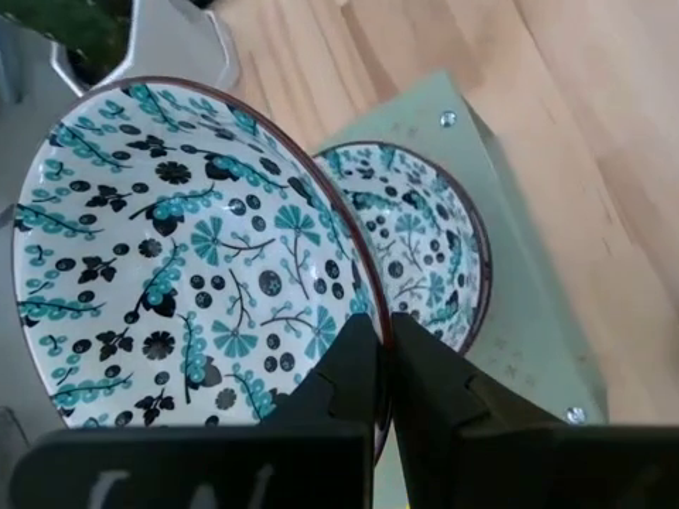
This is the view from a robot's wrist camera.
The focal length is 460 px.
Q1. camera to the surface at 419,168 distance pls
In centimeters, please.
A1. Approx. 19.3 cm

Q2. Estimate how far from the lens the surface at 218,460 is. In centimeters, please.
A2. Approx. 3.4 cm

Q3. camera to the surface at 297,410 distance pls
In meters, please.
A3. Approx. 0.062 m

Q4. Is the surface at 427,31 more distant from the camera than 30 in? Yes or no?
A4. No

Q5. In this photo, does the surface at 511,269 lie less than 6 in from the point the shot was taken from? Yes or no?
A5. No

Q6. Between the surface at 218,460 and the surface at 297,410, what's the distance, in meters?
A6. Approx. 0.029 m

